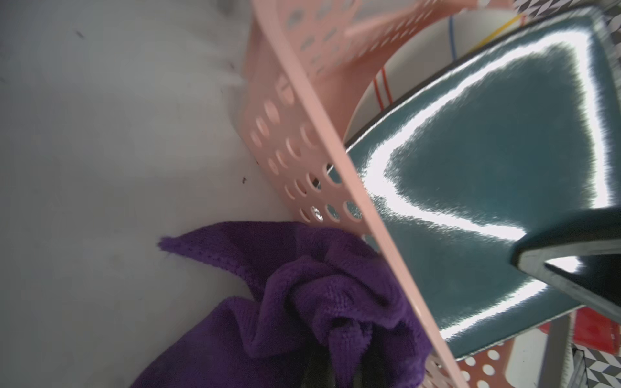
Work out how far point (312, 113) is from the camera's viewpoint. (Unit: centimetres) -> Maybe 6.6 cm.
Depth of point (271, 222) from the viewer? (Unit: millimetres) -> I'd estimate 125 mm.
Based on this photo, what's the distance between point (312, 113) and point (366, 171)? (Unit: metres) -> Around 0.053 m, point to point.
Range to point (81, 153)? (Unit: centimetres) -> Around 9.6 cm.
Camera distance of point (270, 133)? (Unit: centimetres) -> It's 10.1 cm away.
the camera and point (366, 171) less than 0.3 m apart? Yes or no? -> Yes
